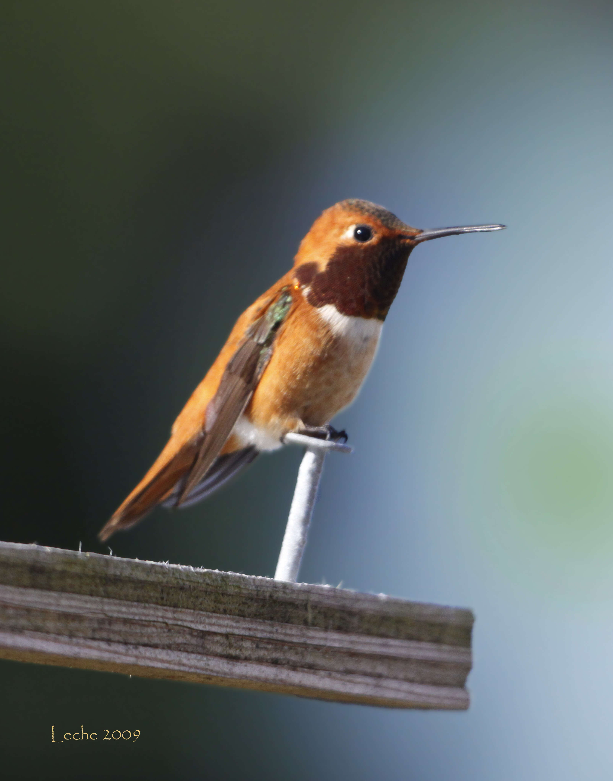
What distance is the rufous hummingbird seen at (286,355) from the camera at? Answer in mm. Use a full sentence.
The distance from the camera to the rufous hummingbird seen at (286,355) is 189 millimeters.
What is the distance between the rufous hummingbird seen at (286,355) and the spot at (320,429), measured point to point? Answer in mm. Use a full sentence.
The spot at (320,429) lies at a distance from the rufous hummingbird seen at (286,355) of about 13 millimeters.
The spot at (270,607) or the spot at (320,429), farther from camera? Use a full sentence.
In this photo, of the spot at (270,607) and the spot at (320,429), the more distant one is the spot at (320,429).
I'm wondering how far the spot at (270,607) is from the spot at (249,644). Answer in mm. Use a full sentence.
A straight line from the spot at (249,644) to the spot at (270,607) would be 6 millimeters long.
